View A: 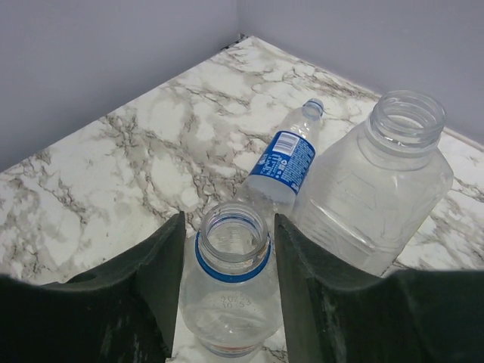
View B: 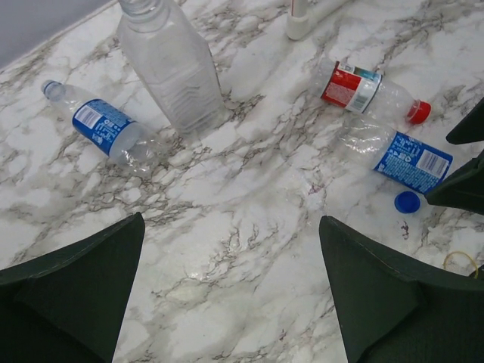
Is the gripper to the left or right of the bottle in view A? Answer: left
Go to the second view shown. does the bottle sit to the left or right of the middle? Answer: left
